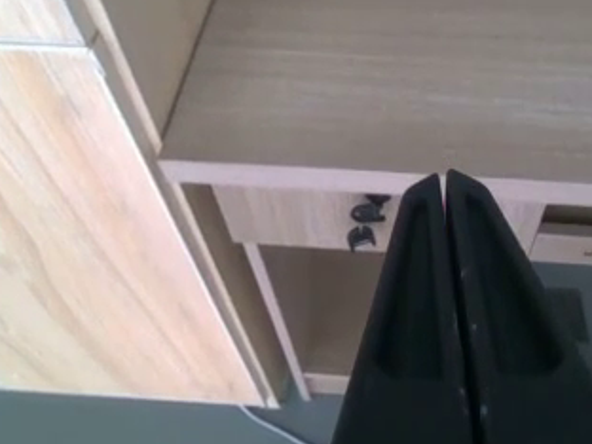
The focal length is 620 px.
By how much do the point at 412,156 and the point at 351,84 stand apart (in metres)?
0.095

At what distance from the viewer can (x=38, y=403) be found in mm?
1180

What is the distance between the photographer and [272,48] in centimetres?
57.6

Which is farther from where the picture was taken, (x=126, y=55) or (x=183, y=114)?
(x=183, y=114)

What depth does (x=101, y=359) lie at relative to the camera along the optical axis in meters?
0.924

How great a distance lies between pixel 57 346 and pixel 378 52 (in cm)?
61.2

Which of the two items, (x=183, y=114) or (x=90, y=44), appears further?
(x=183, y=114)

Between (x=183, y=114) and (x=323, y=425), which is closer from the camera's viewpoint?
(x=183, y=114)

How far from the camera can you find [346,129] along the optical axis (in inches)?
20.22

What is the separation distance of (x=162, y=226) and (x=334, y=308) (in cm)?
53.0

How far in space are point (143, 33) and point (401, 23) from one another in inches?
9.27

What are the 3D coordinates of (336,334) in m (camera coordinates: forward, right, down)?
(1.051, 0.070, 0.190)

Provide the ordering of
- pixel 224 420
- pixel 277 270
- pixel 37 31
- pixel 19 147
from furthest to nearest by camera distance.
pixel 224 420
pixel 277 270
pixel 19 147
pixel 37 31

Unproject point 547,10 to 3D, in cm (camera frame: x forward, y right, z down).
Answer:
(57.1, 24.1, -20.4)

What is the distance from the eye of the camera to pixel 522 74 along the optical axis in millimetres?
527

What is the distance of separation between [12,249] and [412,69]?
44.3cm

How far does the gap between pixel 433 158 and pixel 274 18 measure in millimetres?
222

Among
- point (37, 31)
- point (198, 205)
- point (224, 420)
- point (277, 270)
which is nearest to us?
point (37, 31)

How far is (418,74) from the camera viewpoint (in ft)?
1.769

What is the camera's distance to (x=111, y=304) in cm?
76.6

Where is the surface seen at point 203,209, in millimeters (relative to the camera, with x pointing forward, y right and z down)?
(633, -89, -12)

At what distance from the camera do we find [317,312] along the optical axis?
107.6cm

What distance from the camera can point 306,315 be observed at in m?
1.020
